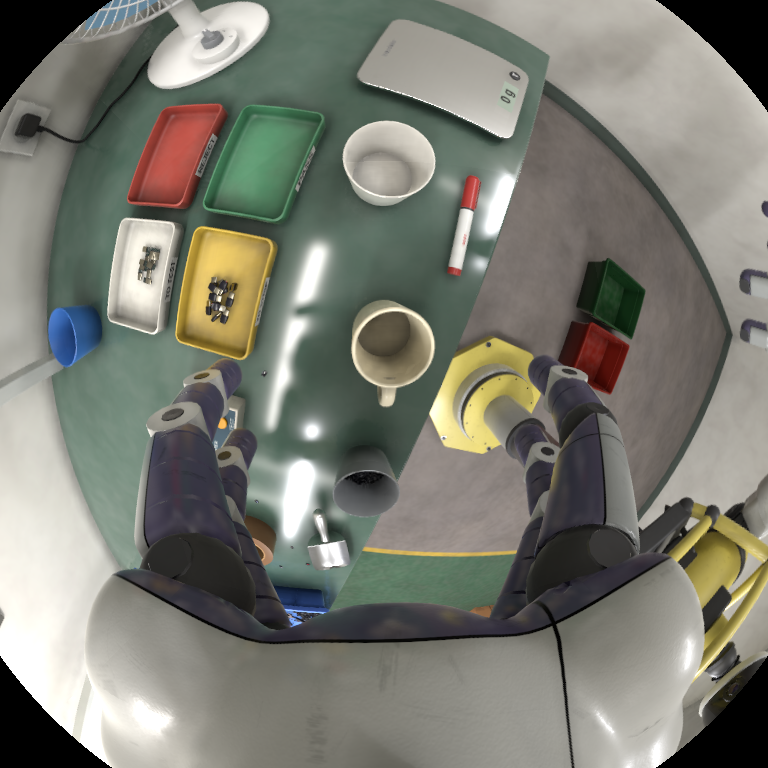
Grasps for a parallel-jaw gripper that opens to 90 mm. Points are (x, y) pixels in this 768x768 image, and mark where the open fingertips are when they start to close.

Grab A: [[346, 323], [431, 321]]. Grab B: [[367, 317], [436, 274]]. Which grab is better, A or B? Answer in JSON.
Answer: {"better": "A", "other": "finger_hits_object"}

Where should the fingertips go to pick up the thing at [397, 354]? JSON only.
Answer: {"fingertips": [[357, 353], [404, 300]]}

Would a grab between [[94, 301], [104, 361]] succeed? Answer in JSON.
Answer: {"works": false, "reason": "misses"}

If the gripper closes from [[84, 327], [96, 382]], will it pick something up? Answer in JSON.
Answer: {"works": false, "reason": "finger_hits_object"}

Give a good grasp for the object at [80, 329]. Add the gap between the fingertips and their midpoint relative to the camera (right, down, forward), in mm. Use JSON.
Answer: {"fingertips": [[79, 301], [89, 358]], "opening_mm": 90, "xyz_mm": [-454, -81, 249]}

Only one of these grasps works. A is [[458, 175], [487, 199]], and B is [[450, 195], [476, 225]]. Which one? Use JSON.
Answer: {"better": "B", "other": "off_balance"}

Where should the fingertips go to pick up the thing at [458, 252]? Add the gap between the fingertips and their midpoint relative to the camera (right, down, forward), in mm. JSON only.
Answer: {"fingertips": [[448, 220], [475, 229]], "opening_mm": 38, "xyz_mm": [98, -199, 308]}

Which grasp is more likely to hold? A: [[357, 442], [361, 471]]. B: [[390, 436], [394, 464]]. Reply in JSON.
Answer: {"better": "A", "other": "finger_hits_object"}

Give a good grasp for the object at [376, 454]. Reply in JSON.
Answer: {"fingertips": [[331, 463], [396, 459]]}

